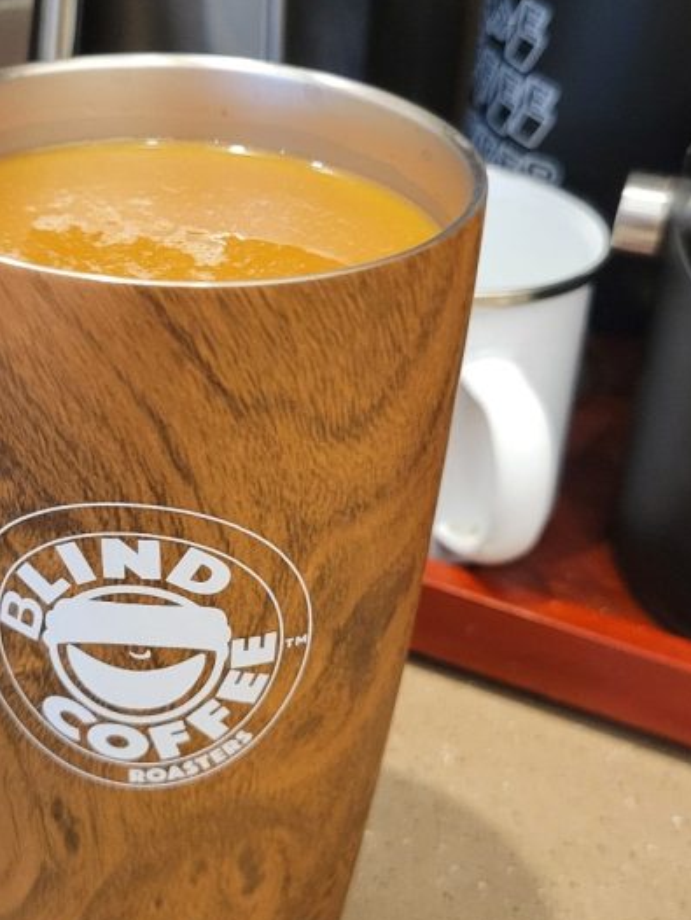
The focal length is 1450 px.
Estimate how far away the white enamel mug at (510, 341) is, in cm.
44.7
